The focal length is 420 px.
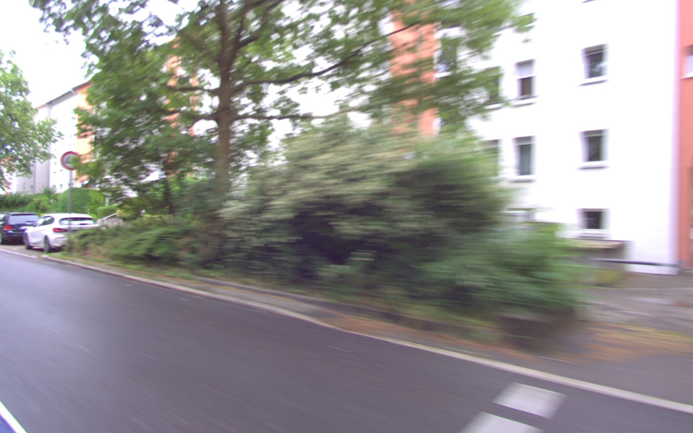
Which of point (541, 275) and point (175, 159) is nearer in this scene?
point (541, 275)

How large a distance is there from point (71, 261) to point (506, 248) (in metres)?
11.2

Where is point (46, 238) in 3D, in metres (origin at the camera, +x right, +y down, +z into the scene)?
(-10.76, 0.77, 14.63)

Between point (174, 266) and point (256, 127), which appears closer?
point (174, 266)

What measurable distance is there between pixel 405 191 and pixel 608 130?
11.4 m

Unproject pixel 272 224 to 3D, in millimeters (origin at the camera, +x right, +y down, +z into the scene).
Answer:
(-1205, 124, 6891)

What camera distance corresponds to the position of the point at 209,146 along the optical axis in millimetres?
10252

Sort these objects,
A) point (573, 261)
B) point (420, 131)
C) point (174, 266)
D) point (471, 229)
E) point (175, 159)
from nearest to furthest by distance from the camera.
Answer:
1. point (573, 261)
2. point (420, 131)
3. point (471, 229)
4. point (174, 266)
5. point (175, 159)

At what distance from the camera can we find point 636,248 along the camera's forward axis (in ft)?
43.6

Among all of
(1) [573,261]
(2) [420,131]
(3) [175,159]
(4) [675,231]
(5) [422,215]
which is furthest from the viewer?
(4) [675,231]

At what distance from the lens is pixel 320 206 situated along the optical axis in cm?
601

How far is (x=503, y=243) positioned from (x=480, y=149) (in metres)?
1.20

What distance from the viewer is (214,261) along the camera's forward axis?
27.5 ft

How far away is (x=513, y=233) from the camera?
18.2 ft

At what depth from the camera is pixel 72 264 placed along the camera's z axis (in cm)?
1085

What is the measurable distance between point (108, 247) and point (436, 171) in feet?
31.3

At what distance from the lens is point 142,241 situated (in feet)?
33.2

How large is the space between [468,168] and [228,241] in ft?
15.4

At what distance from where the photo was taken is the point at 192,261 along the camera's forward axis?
27.2 ft

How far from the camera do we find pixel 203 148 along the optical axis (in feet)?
34.0

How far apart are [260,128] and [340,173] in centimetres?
828

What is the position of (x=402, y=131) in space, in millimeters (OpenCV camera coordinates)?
(777, -1143, 5906)
